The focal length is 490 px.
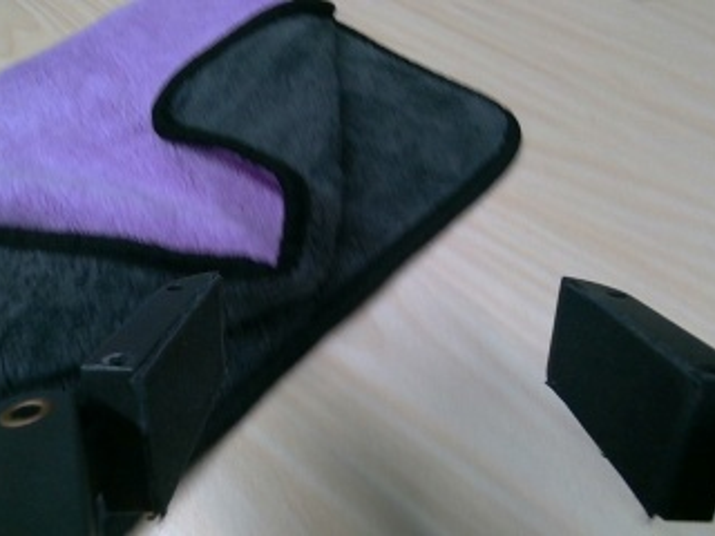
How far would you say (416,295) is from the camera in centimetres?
17.8

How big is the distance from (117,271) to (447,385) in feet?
0.399

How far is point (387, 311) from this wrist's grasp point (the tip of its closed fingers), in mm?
63

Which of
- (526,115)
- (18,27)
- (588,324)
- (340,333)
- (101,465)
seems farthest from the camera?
(18,27)

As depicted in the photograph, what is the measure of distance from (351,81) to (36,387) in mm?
178

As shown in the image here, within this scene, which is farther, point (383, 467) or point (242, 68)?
point (242, 68)

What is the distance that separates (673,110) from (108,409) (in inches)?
10.47

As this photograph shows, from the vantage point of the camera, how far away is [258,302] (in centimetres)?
16.4

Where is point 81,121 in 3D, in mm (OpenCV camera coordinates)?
(-117, -62, 201)

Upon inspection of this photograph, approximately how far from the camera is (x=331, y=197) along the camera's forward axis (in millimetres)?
182

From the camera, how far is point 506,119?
22.1 centimetres

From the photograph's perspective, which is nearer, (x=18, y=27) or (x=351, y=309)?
(x=351, y=309)

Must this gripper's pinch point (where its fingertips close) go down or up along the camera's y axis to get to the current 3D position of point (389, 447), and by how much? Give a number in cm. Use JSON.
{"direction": "down", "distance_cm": 4.9}

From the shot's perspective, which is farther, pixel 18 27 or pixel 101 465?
pixel 18 27

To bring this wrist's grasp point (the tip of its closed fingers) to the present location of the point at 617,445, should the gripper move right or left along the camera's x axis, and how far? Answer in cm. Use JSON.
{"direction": "right", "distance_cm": 3.9}

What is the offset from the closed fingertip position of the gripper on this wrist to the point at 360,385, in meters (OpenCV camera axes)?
(-0.003, 0.032, 0.048)

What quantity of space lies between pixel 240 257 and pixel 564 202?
0.434 ft

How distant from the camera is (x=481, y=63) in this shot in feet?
0.808

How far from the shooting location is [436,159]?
20.5 centimetres

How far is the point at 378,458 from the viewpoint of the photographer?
14.9 cm

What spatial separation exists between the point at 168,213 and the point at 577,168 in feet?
0.559

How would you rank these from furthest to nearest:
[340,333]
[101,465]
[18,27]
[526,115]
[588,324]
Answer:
[18,27], [526,115], [340,333], [588,324], [101,465]

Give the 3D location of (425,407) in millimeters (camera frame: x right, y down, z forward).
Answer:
(22, 45, 158)

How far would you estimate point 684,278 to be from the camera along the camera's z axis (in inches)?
7.32

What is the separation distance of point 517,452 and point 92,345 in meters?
0.140

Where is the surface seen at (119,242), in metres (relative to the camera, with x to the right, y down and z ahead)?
(-0.087, -0.009, 0.174)

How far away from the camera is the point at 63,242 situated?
0.173 m
